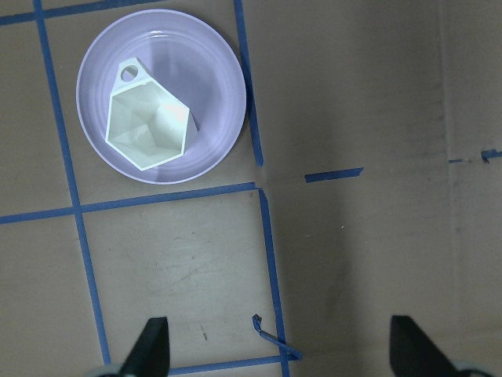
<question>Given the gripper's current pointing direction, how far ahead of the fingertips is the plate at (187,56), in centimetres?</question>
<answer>29.7 cm</answer>
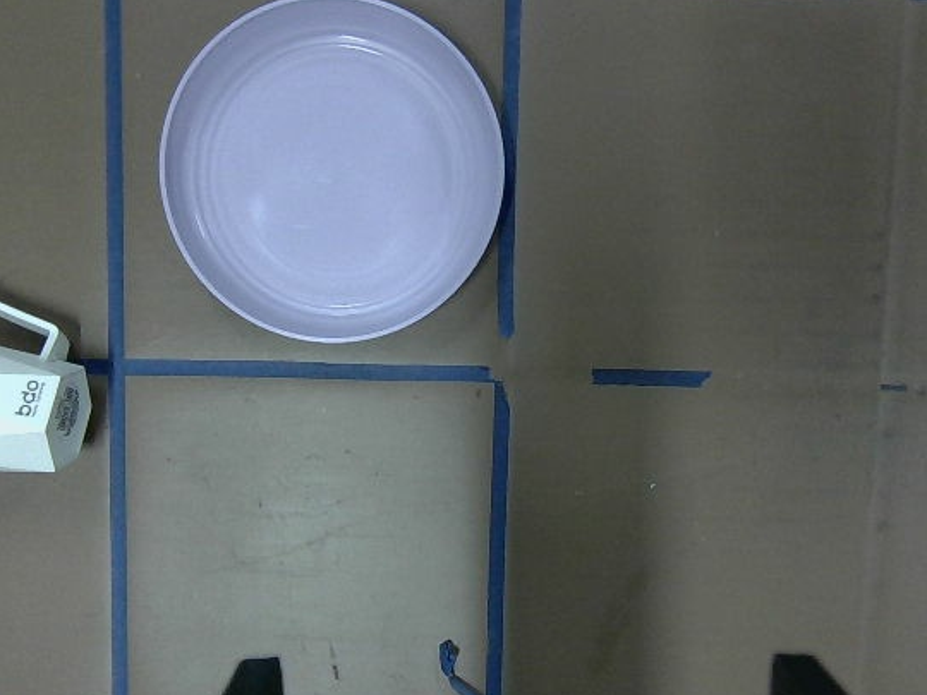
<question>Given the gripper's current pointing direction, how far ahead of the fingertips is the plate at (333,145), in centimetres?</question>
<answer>33.7 cm</answer>
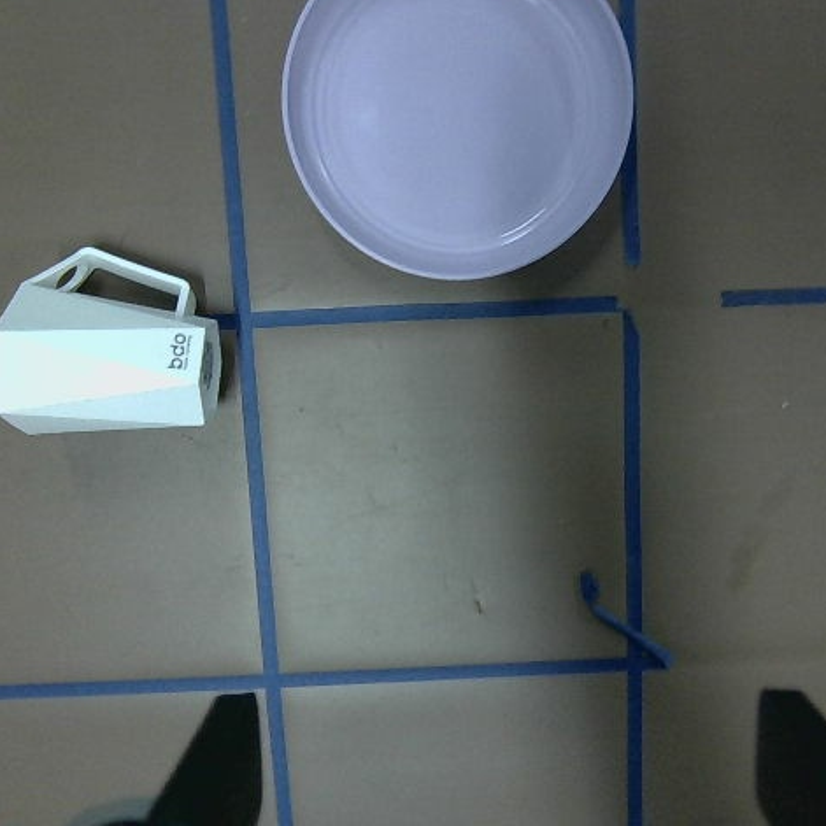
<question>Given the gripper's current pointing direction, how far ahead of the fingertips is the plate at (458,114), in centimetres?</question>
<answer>34.1 cm</answer>
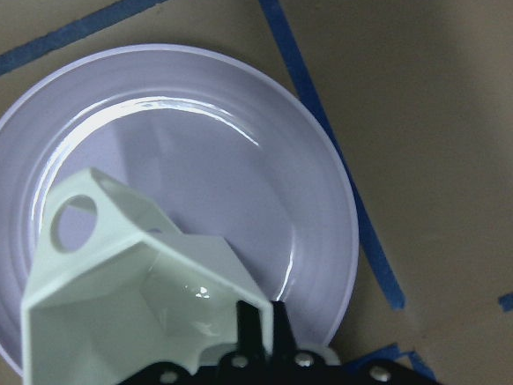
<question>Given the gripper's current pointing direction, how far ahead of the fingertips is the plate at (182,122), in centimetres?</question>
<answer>6.5 cm</answer>
